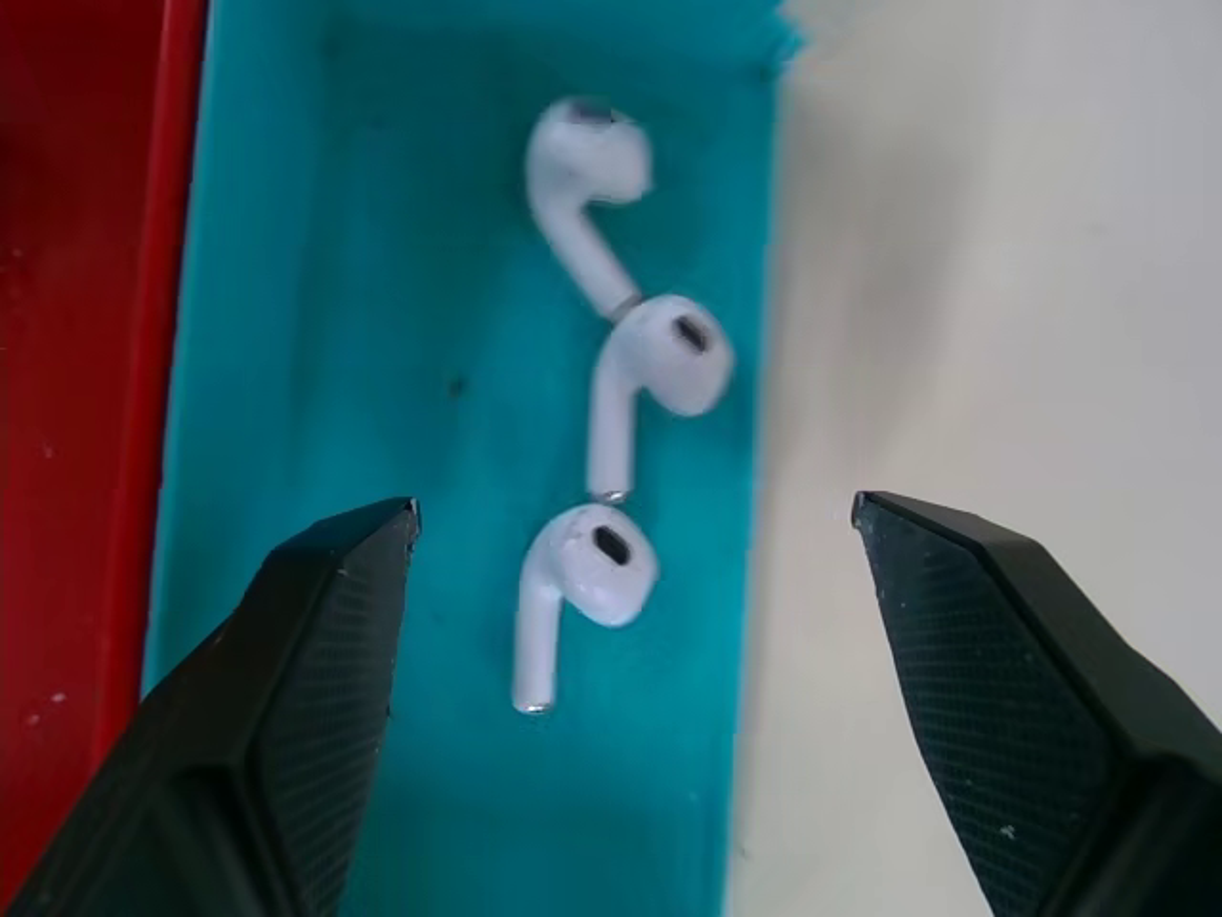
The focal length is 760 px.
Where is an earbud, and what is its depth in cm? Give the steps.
Location: (592, 562)
Opposite edges: (516, 649), (633, 526)
Apparent span = sqrt((633 - 516)**2 + (649 - 526)**2) = 170 px
True span ~ 2.9 cm
Depth = focal length * true span / apparent span = 760 * 2.9 / 170 = 13.0 cm
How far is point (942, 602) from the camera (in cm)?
8.0
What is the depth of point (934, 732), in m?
0.082
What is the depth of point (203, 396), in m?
0.096
